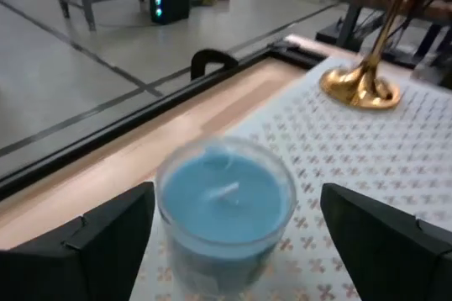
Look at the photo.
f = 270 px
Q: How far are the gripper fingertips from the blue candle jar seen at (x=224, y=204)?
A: 0.011 meters
